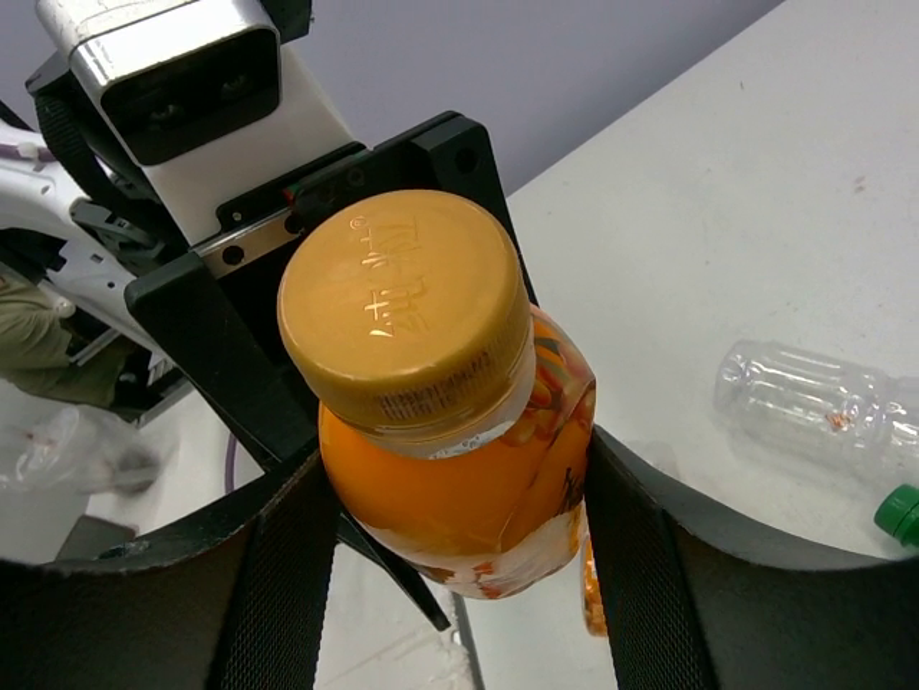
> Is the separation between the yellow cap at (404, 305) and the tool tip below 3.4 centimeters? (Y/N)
N
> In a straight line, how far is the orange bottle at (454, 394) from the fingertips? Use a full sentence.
The Euclidean distance from the gripper fingertips to the orange bottle at (454, 394) is 6.4 centimeters.
